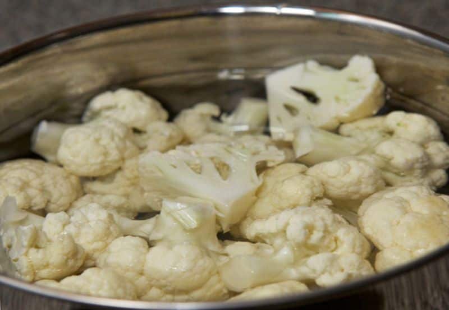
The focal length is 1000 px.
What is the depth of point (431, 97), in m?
0.519
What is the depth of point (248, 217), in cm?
46.1
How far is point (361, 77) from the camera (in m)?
0.530
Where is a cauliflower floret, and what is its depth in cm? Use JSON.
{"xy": [209, 175], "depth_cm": 46.8}
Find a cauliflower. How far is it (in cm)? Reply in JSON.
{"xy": [286, 266], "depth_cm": 42.1}
